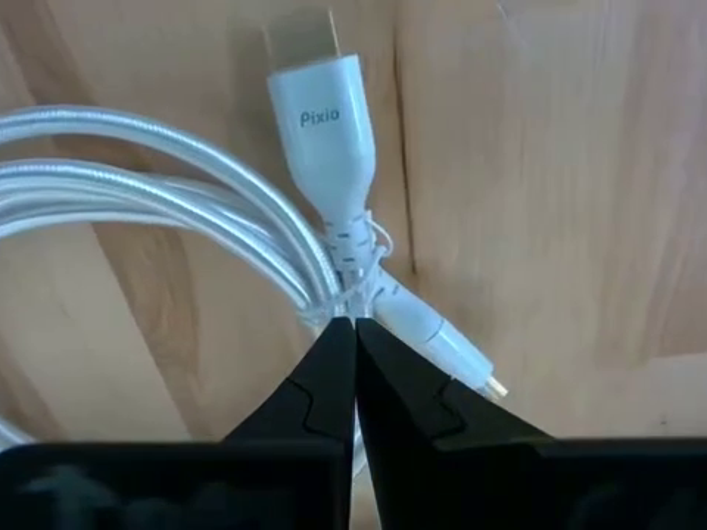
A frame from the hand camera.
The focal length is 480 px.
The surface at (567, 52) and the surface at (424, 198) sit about 4.3 cm from each other.
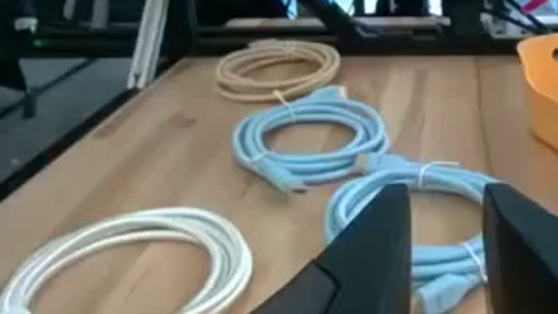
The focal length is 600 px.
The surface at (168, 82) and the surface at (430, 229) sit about 42.2 cm from each other.
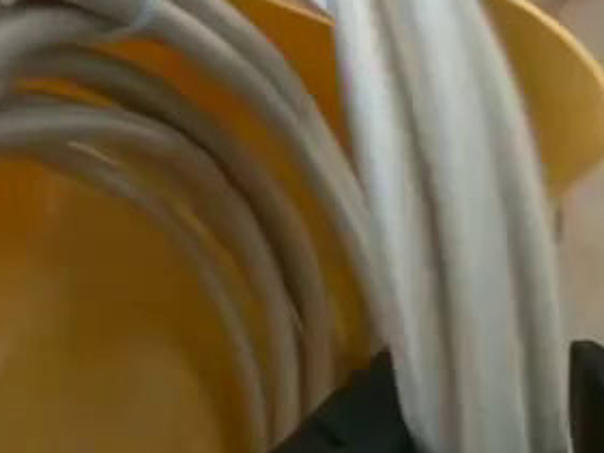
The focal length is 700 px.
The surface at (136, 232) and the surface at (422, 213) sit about 12.2 cm from each other.
